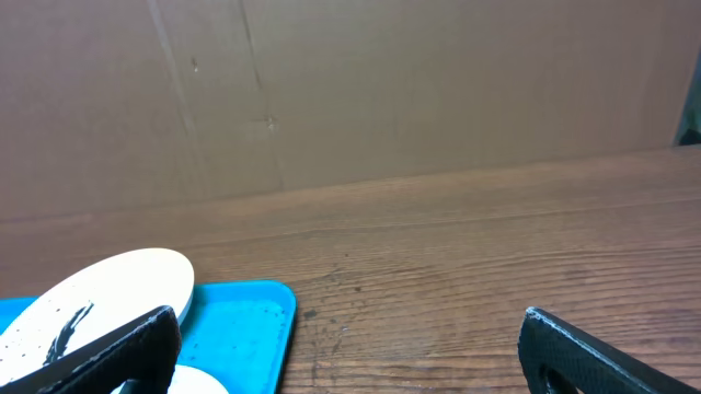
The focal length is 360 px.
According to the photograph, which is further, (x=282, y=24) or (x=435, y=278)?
(x=282, y=24)

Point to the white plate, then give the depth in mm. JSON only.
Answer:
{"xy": [104, 296], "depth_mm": 402}

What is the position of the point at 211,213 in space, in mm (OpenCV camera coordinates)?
(-231, 31, 605)

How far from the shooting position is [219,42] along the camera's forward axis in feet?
1.781

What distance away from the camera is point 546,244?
403 millimetres

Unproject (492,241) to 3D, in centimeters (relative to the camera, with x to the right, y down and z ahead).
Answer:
(17.3, 5.4, 42.2)

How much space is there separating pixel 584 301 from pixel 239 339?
320 mm

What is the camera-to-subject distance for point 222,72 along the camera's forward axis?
563 millimetres

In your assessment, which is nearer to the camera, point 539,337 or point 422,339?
point 539,337

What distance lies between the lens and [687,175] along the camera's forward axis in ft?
1.614

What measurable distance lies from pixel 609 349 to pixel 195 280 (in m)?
0.445

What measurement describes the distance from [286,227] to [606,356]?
48.2 cm

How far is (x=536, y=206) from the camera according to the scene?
0.478 metres

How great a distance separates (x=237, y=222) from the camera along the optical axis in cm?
56.1

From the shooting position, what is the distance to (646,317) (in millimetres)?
296

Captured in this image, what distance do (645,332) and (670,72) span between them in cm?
45.6

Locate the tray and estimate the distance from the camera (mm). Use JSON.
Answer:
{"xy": [246, 317], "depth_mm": 361}

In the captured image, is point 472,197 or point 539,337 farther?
point 472,197

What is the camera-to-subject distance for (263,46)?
1.781ft
